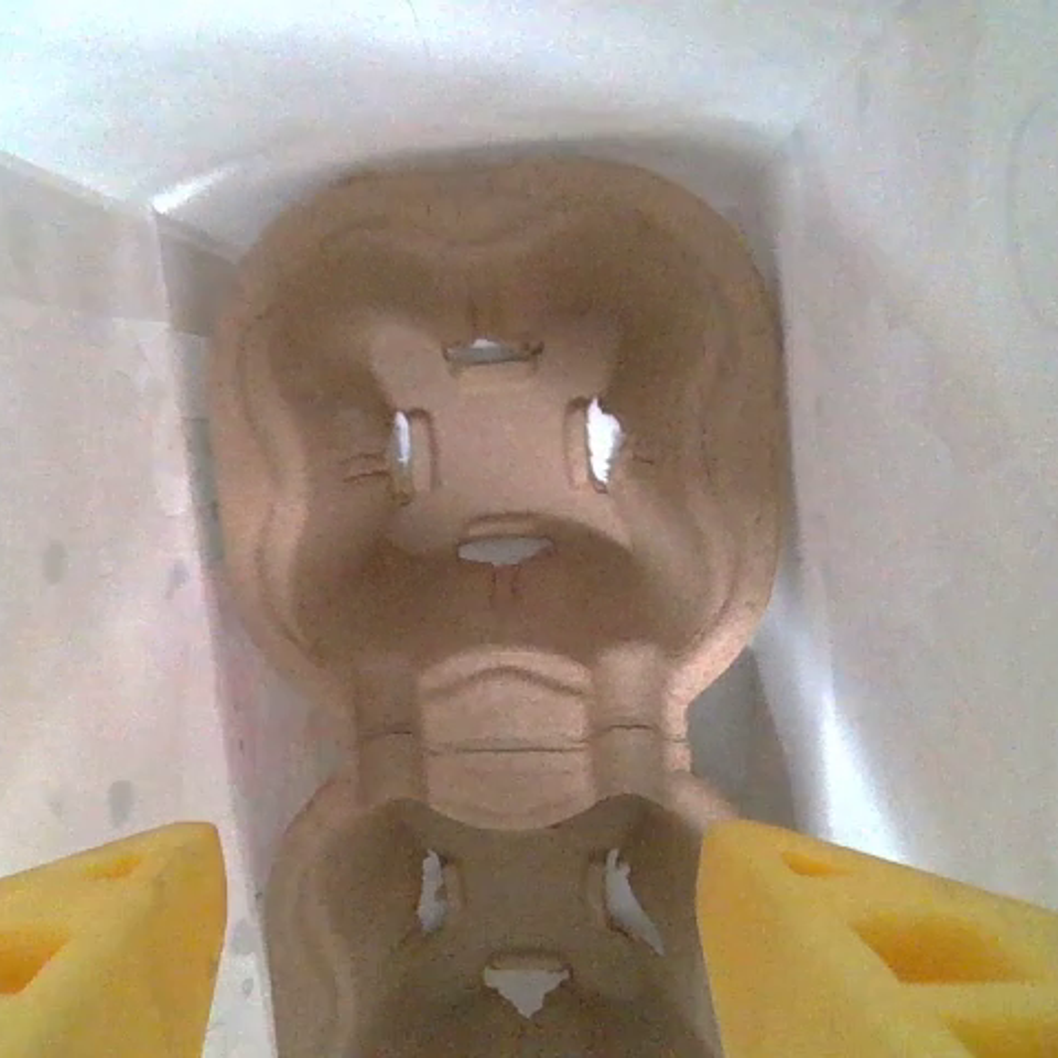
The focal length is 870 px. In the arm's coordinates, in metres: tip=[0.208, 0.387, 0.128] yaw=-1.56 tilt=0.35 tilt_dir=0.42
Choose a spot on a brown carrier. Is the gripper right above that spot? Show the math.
Brown carrier: pixel (501, 554)
Where the gripper would land: (512, 676)
Gap right in the image ≈ -0.005 m
Gap up in the image ≈ 0.018 m
Image right, in the arm's axes = (cos(yaw), sin(yaw)) = (cos(-1.56), sin(-1.56)) = (0.011, -1.000)
Image up, in the arm's axes = (-sin(yaw), cos(yaw)) = (1.000, 0.011)
Move = gap right × image right + gap up × image up = -0.005 × (0.011, -1.000) + 0.018 × (1.000, 0.011) = (0.018, 0.005) m
Target = tip + move = (0.208, 0.387) + (0.018, 0.005) = (0.226, 0.392) m
Length of the move = √(0.018² + 0.005²) = 0.019 m
Lined up (within 0.02 m)? 0.019 < 0.02, so yes
